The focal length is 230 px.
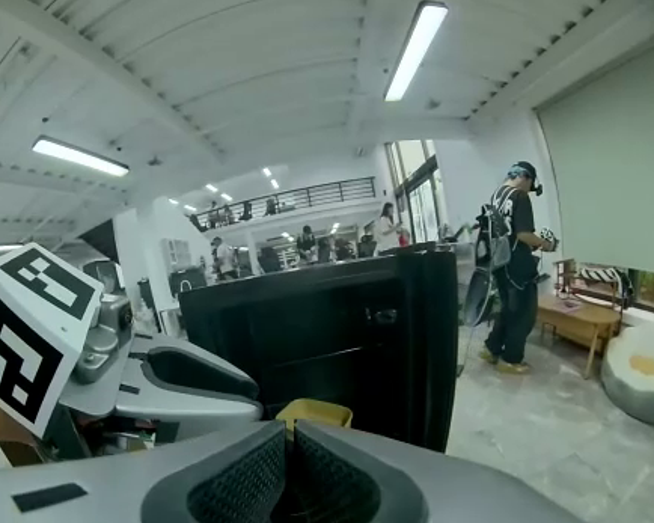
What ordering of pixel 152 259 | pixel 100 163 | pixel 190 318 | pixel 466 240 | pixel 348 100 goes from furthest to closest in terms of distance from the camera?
pixel 466 240 → pixel 152 259 → pixel 348 100 → pixel 100 163 → pixel 190 318

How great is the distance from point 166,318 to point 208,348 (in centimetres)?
372.9

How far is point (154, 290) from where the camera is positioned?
3057mm

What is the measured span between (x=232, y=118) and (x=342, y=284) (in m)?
2.95

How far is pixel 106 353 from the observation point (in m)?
0.09

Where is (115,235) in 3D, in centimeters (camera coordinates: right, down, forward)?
(-384.2, -67.4, 320.8)

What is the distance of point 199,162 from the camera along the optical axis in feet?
10.04

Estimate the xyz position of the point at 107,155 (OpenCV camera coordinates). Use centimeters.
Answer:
(-259.3, -148.1, 201.6)

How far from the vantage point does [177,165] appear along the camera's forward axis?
2.90 m

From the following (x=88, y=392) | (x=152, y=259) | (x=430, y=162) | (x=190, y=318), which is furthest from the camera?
(x=430, y=162)

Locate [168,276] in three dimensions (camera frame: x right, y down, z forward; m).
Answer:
(-2.683, 0.164, 3.315)

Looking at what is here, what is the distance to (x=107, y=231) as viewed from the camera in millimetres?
3536

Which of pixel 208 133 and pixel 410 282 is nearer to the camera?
pixel 410 282

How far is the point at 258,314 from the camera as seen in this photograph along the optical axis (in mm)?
379

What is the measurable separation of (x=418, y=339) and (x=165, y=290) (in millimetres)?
3976

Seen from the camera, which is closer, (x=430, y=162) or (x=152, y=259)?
(x=152, y=259)

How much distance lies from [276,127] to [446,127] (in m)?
2.53

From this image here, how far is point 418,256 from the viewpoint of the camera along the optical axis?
0.34m

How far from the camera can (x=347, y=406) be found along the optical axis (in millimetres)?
477

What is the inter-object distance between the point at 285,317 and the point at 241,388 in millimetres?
226

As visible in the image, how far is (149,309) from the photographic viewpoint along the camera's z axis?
3047mm

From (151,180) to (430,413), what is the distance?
4225 mm

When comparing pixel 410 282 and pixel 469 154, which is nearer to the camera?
pixel 410 282
